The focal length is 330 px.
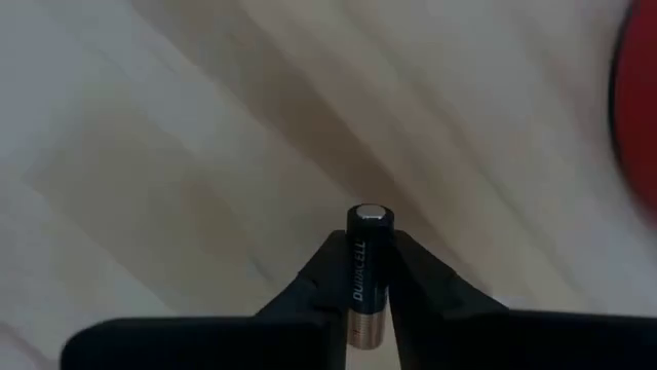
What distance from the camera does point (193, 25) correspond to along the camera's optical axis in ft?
0.329

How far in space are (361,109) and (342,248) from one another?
4.6 centimetres

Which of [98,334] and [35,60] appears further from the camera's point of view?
[35,60]

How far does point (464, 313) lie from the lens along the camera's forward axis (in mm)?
57

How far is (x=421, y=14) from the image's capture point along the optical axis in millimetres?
105

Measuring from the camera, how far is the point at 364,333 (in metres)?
0.098

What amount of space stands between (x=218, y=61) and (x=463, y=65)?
0.078 m

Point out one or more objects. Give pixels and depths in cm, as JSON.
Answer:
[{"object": "battery", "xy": [366, 276], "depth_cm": 9.3}]

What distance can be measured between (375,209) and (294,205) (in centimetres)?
3.1

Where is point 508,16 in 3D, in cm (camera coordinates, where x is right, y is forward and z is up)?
(5.7, 10.7, 5.5)

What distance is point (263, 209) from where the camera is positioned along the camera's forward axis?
113 millimetres

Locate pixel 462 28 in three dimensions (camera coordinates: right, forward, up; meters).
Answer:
(0.042, 0.107, 0.051)

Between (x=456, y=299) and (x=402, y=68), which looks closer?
(x=456, y=299)

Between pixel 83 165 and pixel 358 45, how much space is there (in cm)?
9.5

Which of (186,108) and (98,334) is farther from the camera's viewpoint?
(186,108)

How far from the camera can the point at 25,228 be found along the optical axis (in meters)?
0.108

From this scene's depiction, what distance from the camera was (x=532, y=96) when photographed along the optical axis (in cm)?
11.3

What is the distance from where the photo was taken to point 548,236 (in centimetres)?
12.4
